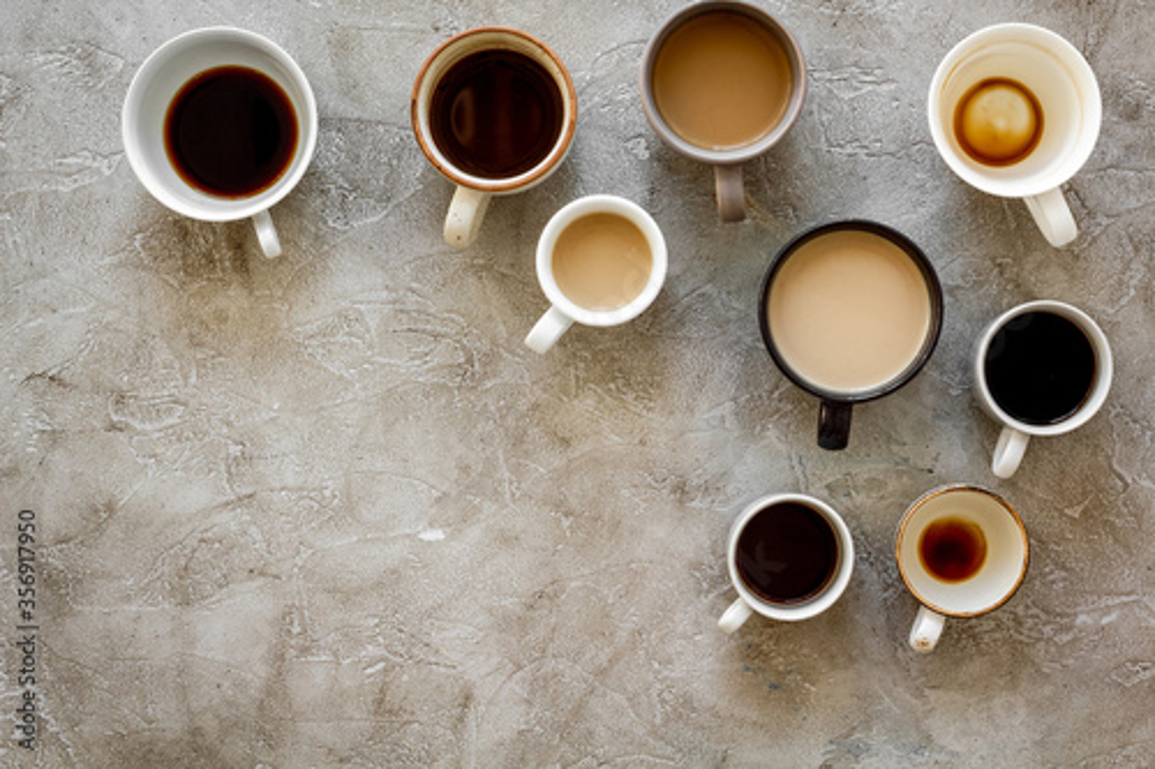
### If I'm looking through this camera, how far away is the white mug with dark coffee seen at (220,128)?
The estimated depth of the white mug with dark coffee seen at (220,128) from the camera is 25.0 in.

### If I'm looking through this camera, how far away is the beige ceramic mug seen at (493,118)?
The estimated depth of the beige ceramic mug seen at (493,118) from the camera is 24.9 in.

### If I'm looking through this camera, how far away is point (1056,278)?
The estimated depth of point (1056,278) from the camera is 25.7 in.

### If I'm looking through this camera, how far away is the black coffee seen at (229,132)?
The estimated depth of the black coffee seen at (229,132) from the camera is 25.0 in.

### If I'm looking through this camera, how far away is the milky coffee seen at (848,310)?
The estimated depth of the milky coffee seen at (848,310) from the camera is 24.7 in.

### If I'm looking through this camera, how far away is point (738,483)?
The estimated depth of point (738,483) from the camera is 26.0 in.

